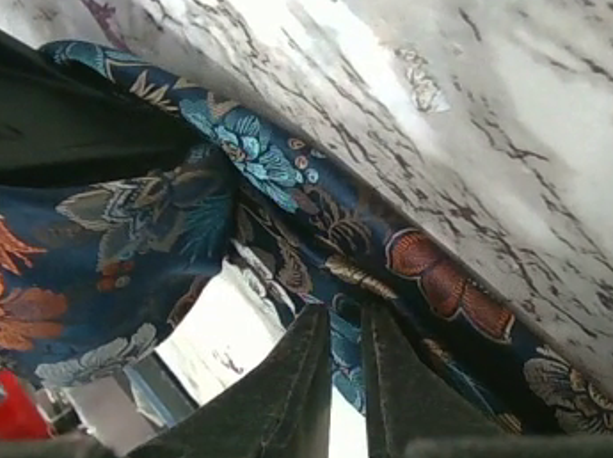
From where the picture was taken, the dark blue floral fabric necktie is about 136 millimetres away.
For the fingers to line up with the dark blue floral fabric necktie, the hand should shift 56 millimetres to the left.
